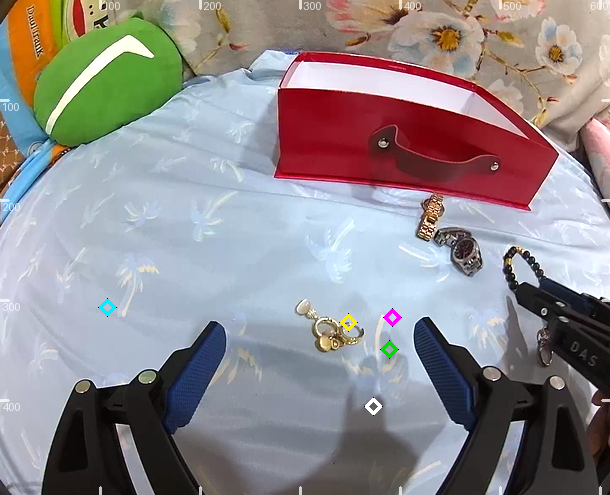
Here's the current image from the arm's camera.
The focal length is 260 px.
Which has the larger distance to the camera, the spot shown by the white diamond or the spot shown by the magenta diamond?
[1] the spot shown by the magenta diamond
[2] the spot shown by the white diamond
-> [1]
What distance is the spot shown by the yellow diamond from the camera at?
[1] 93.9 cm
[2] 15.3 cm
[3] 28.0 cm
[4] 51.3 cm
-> [2]
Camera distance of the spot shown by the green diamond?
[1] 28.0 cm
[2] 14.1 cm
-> [2]
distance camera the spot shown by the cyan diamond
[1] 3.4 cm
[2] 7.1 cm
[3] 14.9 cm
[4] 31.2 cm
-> [3]
